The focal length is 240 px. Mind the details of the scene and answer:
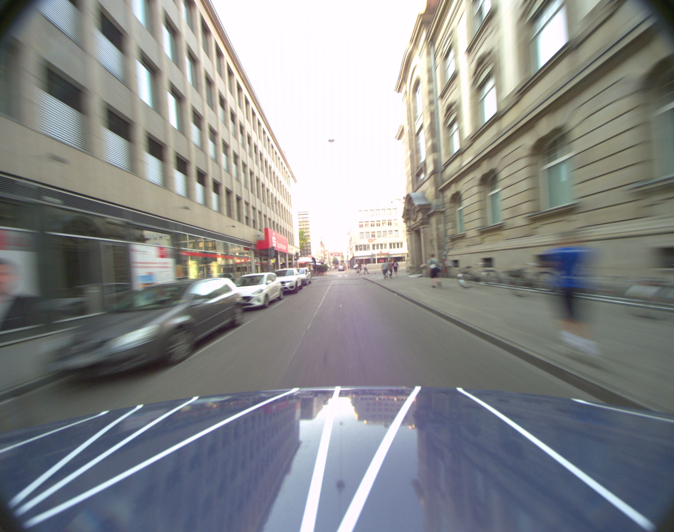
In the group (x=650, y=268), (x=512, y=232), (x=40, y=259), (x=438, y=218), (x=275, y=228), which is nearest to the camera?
(x=650, y=268)

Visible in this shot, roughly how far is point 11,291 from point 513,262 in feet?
52.0

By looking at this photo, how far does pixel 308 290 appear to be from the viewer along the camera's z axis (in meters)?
17.3

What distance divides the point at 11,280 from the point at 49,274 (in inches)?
28.0

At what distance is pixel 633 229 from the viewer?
238 inches

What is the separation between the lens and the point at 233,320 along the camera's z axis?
652 cm

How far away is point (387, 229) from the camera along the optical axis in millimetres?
69097

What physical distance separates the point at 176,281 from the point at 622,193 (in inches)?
634

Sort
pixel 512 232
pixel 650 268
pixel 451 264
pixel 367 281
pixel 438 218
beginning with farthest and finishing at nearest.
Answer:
pixel 367 281 → pixel 438 218 → pixel 451 264 → pixel 512 232 → pixel 650 268

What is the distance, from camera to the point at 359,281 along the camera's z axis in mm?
23406

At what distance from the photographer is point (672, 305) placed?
171 inches

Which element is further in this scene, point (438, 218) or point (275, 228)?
point (275, 228)

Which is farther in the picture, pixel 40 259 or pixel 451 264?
pixel 451 264

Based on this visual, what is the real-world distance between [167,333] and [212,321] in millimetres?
1368

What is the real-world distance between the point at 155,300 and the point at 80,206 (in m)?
4.64

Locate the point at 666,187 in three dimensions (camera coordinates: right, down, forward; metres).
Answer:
(7.40, -1.82, 5.34)

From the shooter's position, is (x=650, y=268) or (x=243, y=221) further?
(x=243, y=221)

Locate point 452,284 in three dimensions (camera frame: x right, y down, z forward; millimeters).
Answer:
(6450, 899, 13386)

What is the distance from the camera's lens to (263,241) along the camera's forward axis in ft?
73.4

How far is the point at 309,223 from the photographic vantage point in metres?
69.4

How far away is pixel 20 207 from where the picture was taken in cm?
572

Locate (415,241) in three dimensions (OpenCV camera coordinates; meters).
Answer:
(6.89, -2.46, 21.22)

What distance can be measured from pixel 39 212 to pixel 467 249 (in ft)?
56.8
